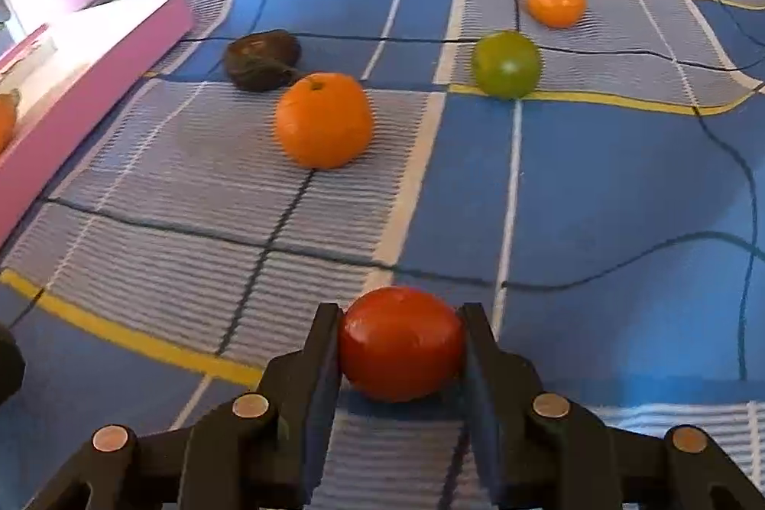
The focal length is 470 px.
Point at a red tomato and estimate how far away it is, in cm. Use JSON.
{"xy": [402, 338], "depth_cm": 10.2}
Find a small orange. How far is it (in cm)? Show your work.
Pixel: (322, 117)
Opposite edges: (273, 120), (373, 120)
Apparent size = 373 - 273 = 100 px
Real size: about 3.9 cm
Distance = focal length * real size / apparent size = 470 * 3.9 / 100 = 18.3 cm
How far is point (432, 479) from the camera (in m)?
0.095
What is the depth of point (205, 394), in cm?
12.0
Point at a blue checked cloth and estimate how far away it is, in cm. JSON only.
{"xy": [746, 217], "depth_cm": 12.6}
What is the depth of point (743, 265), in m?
0.123
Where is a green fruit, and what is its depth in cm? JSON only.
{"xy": [504, 58], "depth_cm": 19.7}
